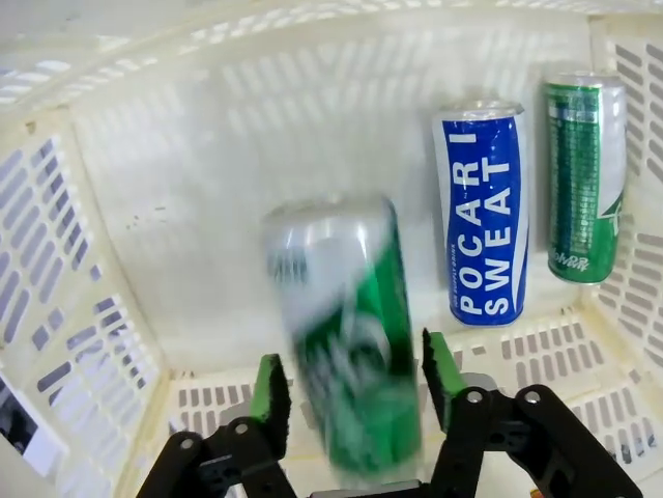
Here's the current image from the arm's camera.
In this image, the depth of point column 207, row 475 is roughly 89 millimeters.
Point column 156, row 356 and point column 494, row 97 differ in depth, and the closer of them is point column 494, row 97.
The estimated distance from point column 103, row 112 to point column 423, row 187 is 205 millimeters.
